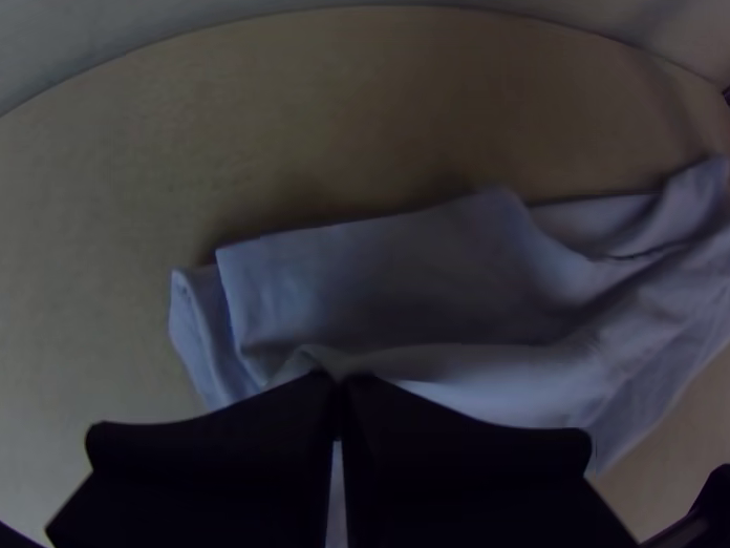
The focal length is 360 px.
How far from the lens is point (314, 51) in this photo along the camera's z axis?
0.23 metres

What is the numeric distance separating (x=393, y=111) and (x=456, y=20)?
14.3 cm

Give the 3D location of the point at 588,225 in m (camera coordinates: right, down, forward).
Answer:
(0.165, -0.036, 0.229)

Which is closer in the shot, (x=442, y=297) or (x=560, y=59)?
(x=442, y=297)

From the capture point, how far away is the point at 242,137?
0.21 m

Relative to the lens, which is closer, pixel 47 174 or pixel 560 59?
pixel 47 174

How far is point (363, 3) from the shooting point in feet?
0.83

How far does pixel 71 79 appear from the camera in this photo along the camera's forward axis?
19.9cm

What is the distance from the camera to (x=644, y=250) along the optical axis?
223mm

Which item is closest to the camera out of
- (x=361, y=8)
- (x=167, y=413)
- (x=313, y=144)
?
(x=167, y=413)

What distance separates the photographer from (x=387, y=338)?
0.18 meters

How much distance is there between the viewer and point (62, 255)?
0.584 ft

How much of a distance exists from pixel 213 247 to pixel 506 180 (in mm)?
195

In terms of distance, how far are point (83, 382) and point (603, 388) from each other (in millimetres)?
327

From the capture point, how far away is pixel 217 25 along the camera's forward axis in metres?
0.23

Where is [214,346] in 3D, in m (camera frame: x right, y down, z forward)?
(-0.074, 0.036, 0.166)

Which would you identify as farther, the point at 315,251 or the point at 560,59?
the point at 560,59

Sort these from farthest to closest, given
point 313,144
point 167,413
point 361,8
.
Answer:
point 361,8, point 313,144, point 167,413

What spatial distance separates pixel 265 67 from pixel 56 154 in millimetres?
176

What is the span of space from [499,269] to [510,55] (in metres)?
0.21

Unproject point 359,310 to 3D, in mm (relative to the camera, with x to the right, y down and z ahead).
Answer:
(-3, 18, 183)

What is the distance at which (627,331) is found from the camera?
19.2 cm

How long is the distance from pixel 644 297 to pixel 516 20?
11.56 inches
